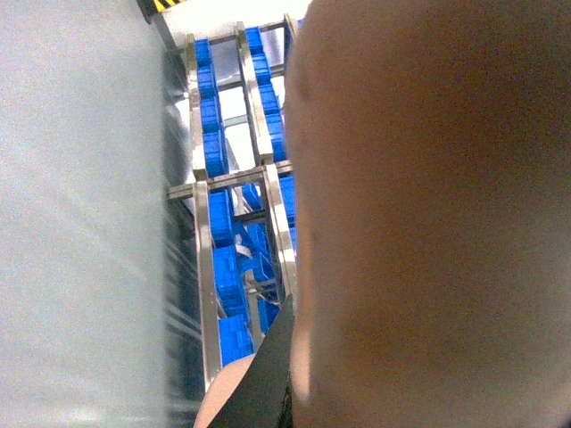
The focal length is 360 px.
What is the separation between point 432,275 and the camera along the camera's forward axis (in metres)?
0.047

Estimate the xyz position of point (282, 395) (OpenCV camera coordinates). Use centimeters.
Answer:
(-0.2, 3.6, 7.3)

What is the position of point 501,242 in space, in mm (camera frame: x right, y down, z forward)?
(26, 3, 45)

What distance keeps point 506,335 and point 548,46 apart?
3.6 cm

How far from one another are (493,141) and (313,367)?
1.89 inches

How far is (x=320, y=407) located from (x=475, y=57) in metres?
0.059

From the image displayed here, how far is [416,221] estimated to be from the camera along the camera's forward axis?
0.046 metres

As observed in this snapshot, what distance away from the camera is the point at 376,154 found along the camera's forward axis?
46mm

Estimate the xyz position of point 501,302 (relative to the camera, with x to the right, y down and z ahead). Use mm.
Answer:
(27, 11, 47)

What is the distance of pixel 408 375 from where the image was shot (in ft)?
0.173

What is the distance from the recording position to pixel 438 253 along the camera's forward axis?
46 mm

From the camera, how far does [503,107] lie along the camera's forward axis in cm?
4.2

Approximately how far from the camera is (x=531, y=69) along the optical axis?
41 mm

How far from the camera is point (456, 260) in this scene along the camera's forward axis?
4.6 centimetres

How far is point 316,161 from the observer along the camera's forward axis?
5.3 cm

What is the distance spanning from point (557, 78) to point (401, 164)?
20 millimetres

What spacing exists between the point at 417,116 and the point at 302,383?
5.3 centimetres
